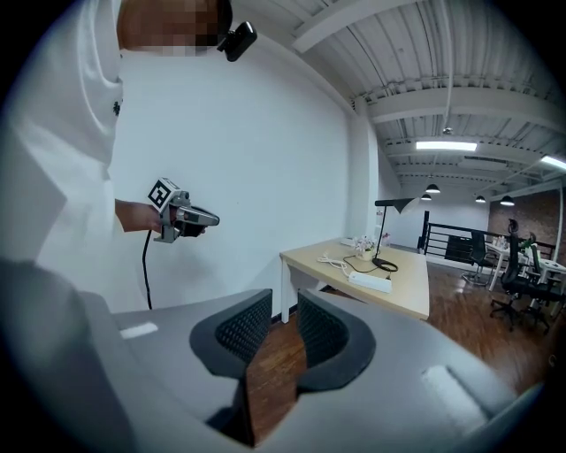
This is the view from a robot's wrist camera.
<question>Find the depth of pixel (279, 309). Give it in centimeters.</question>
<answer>116.7</answer>
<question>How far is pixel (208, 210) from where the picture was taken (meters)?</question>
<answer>0.699</answer>
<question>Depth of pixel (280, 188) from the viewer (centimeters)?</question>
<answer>99.7</answer>
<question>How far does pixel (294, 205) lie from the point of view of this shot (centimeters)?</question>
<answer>111.2</answer>
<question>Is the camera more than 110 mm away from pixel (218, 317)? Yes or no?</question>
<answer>No.</answer>
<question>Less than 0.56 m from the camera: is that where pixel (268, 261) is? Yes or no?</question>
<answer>No.</answer>
